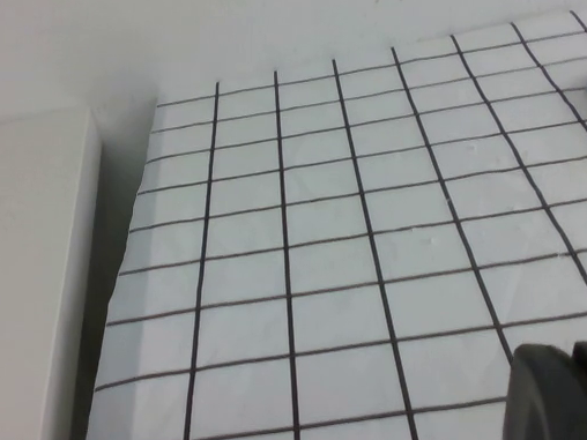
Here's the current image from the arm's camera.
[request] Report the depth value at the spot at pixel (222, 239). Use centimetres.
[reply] 43.0 centimetres
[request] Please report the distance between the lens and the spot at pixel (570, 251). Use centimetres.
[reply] 37.1 centimetres
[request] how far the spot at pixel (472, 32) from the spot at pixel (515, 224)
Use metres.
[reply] 0.249 metres
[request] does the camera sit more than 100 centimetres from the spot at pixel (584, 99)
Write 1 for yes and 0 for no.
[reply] 0
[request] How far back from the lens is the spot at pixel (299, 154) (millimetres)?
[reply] 490 millimetres
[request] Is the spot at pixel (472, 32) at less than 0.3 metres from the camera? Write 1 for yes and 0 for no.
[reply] 0
